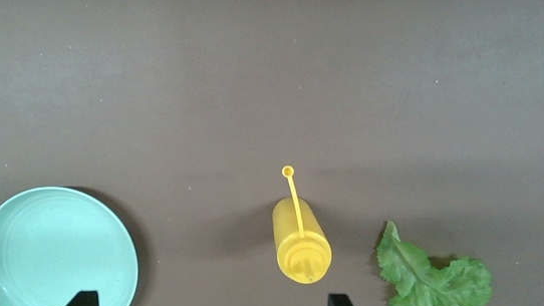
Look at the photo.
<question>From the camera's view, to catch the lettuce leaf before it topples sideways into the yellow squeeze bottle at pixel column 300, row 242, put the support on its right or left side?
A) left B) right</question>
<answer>A) left</answer>
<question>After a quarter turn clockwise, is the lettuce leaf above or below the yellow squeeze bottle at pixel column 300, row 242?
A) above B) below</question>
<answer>B) below</answer>
